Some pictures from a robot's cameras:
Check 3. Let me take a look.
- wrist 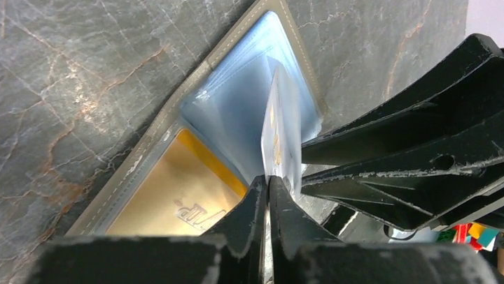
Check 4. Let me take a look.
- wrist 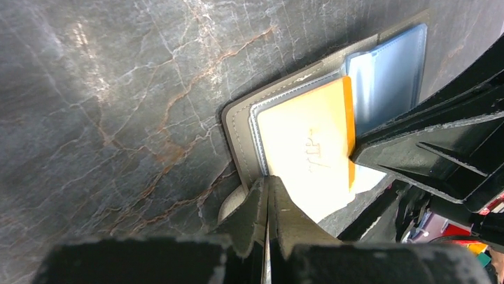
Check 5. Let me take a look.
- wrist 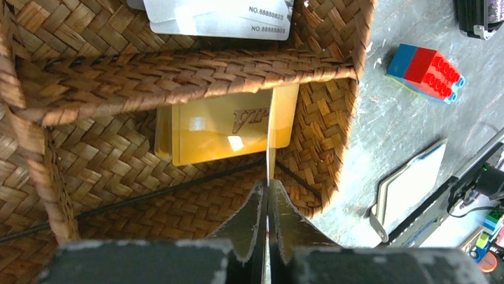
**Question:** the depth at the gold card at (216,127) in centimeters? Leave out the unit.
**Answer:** 19.1

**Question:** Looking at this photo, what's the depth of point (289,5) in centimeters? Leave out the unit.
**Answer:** 18.2

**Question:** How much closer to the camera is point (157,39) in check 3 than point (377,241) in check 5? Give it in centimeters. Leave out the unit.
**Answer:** 35.8

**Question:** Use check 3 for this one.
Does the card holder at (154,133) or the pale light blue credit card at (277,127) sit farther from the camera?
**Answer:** pale light blue credit card

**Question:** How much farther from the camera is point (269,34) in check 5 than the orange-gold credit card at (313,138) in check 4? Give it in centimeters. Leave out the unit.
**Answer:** 2.7

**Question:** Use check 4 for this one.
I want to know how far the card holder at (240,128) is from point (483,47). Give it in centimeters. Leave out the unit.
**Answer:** 48.8

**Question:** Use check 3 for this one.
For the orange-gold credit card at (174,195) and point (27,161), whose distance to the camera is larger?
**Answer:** orange-gold credit card at (174,195)

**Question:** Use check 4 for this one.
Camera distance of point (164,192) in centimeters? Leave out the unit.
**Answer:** 11.8

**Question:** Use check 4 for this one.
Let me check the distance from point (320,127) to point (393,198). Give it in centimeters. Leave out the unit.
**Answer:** 22.7

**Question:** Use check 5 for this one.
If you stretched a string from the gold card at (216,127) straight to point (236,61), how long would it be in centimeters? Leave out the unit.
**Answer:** 4.7

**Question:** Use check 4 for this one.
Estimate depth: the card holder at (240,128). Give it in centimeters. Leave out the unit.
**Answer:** 13.0

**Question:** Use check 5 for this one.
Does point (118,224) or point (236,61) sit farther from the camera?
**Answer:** point (118,224)

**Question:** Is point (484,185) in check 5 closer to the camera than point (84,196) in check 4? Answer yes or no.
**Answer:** no

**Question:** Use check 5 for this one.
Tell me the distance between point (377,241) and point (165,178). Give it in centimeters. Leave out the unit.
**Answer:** 40.5

